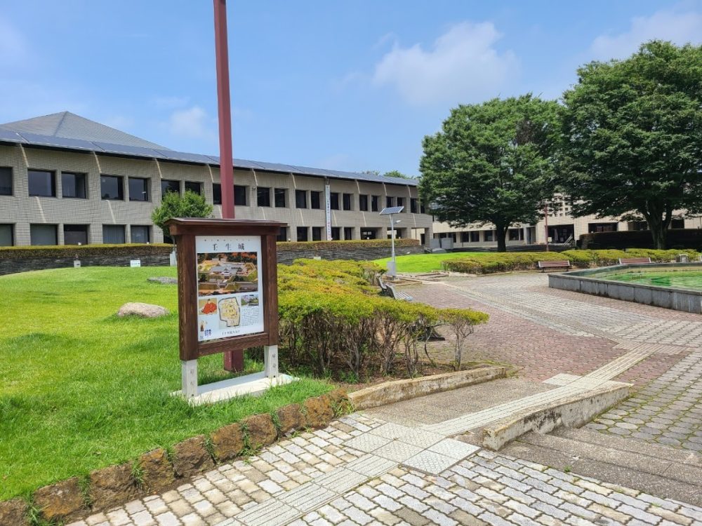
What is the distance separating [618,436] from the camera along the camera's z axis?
511cm

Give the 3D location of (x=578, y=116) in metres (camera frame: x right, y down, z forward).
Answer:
(16.71, -10.74, 35.59)

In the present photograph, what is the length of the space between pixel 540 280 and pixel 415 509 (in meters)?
21.3

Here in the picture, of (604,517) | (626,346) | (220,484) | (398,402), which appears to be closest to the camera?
(604,517)

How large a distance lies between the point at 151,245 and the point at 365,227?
2377 cm

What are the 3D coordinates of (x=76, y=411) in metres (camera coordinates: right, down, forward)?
(-2.54, 1.37, 4.48)

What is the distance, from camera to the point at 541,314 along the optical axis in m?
13.2

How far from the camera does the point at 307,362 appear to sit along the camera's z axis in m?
6.76

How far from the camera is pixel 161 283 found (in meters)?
18.4

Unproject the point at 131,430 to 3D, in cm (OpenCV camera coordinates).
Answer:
(-187, 142, 413)

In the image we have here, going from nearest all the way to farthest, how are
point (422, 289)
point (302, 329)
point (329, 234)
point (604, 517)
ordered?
point (604, 517) → point (302, 329) → point (422, 289) → point (329, 234)

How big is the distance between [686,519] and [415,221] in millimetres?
51732

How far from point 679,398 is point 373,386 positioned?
161 inches

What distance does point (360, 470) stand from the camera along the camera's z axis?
378cm

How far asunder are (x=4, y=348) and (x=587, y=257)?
27511 mm

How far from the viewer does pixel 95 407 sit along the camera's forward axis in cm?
455

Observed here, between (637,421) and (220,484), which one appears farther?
(637,421)

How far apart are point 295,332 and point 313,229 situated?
39.0 metres

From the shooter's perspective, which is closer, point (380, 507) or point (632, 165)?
point (380, 507)

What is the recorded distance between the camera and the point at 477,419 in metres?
4.82

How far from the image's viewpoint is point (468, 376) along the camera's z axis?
656 centimetres

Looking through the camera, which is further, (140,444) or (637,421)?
(637,421)

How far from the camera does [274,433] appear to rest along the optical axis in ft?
14.4
